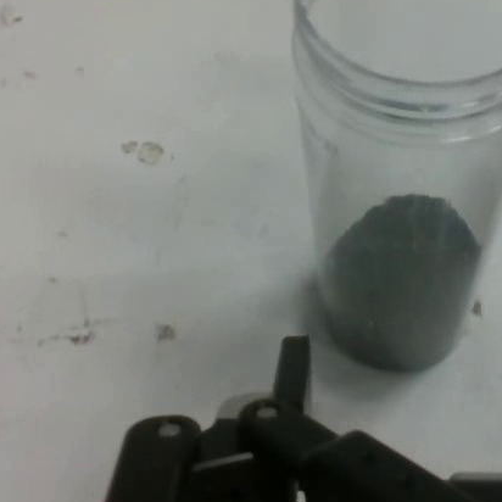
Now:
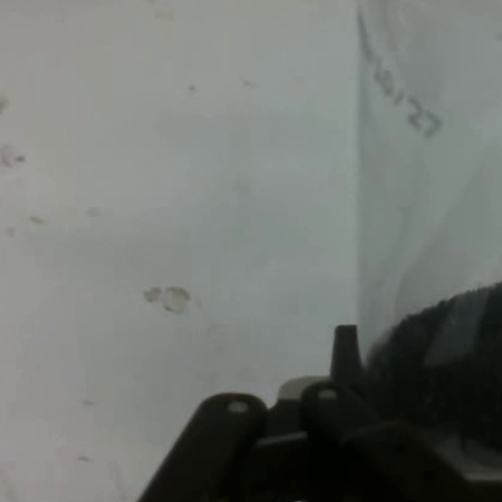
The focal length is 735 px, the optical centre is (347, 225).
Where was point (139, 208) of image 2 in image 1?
[124, 72]
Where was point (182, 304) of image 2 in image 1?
[155, 157]
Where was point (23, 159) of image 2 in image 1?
[21, 19]
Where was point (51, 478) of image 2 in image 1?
[22, 294]
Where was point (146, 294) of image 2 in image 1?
[124, 146]
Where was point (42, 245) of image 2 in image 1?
[31, 96]
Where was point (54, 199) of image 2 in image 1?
[45, 57]
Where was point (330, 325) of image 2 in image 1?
[291, 187]
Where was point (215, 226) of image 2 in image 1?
[193, 92]
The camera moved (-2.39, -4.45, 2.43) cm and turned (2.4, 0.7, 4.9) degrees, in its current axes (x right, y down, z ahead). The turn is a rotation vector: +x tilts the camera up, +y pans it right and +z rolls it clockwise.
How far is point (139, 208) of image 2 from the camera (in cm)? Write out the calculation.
Match in image 1: (124, 72)
Lens distortion: small
Without the rotation = (124, 72) rotated by (-2.4, -0.7, -4.9) degrees = (105, 123)
Disparity in y = 123 − 208 = -85 px
Pixels from centre = 123 − 225 = -102 px
Depth = (focal length × move down − pixels from centre × move ahead) ÷ disparity = (735 × (-4.45) − (-102) × 2.43) ÷ (-85) = (-3270.75 − (-247.86)) ÷ (-85) = -3022.89 ÷ (-85) = 35.6 cm
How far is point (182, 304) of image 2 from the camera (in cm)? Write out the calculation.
Match in image 1: (155, 157)
Lens distortion: small
Without the rotation = (155, 157) rotated by (-2.4, -0.7, -4.9) degrees = (142, 205)
Disparity in y = 205 − 304 = -99 px
Pixels from centre = 205 − 225 = -20 px
Depth = (focal length × move down − pixels from centre × move ahead) ÷ disparity = (735 × (-4.45) − (-20) × 2.43) ÷ (-99) = (-3270.75 − (-48.6)) ÷ (-99) = -3222.15 ÷ (-99) = 32.5 cm
